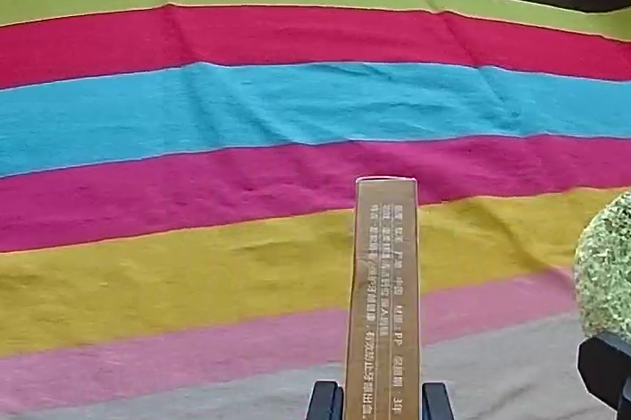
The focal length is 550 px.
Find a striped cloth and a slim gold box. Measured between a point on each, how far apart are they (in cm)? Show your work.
Striped cloth: pixel (117, 101), depth ≈ 24.5 cm
Slim gold box: pixel (382, 342), depth ≈ 10.8 cm
Offset across the image ≈ 15.9 cm
Depth offset = 24.5 - 10.8 = 13.7 cm
Total distance = √(offset across the image² + depth offset²) = √(15.9² + 13.7²) = 21.0 cm
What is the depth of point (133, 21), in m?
0.285
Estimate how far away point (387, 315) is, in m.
0.112
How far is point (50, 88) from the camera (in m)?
0.239
